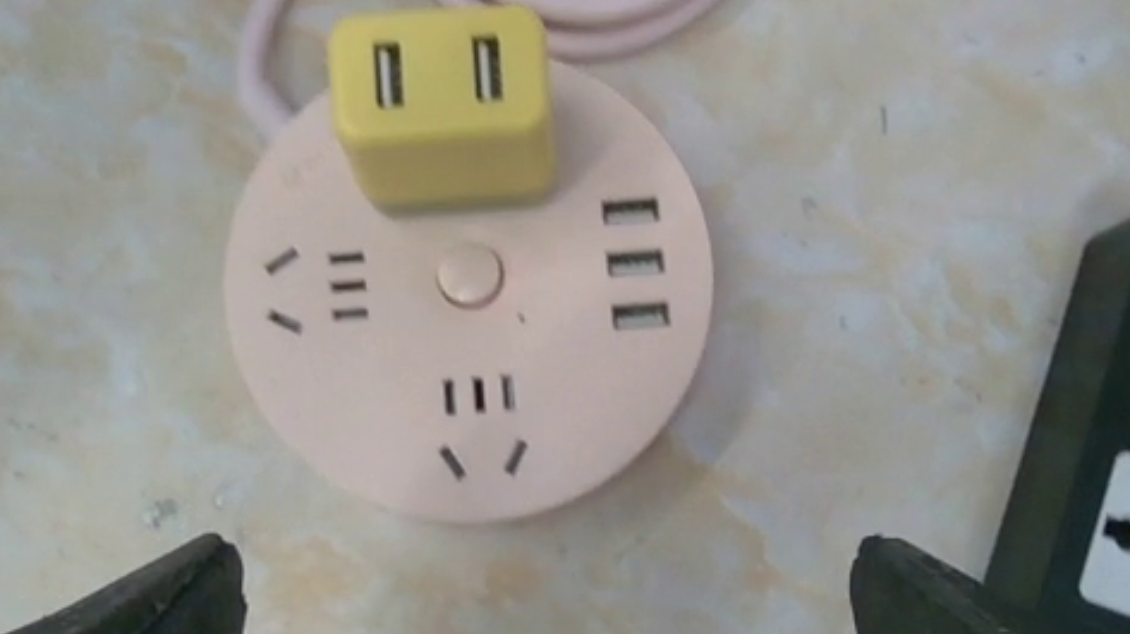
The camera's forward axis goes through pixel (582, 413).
**how far is the plug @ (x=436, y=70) from the camera along each axis (x right, y down, z forward)? give three numbers in inches.**
(-1.0, -2.4, 7.4)

